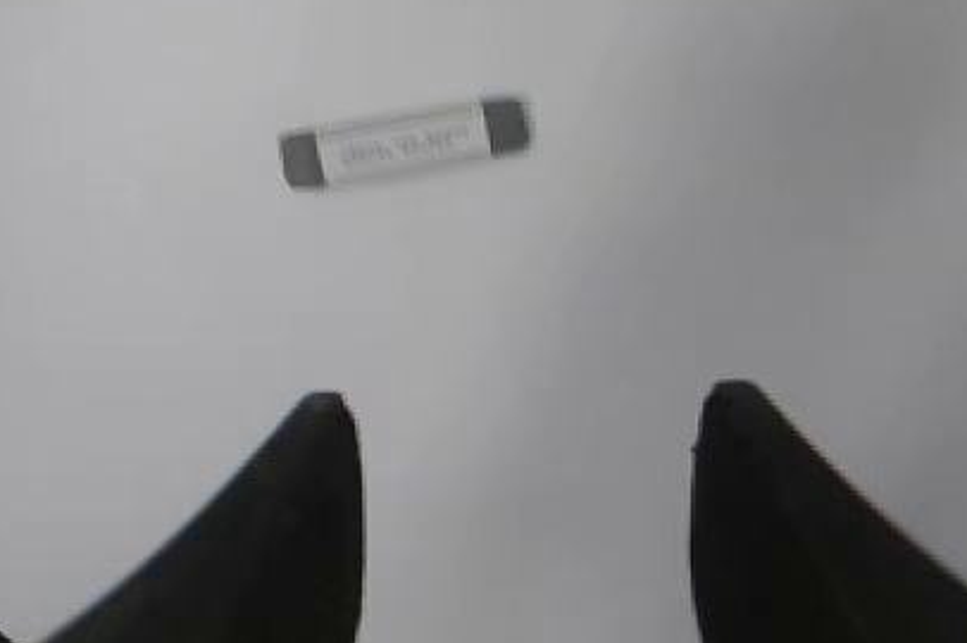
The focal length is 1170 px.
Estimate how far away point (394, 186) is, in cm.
31.6
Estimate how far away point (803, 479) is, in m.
0.097
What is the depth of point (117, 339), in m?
0.321
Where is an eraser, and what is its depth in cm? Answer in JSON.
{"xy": [406, 146], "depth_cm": 30.4}
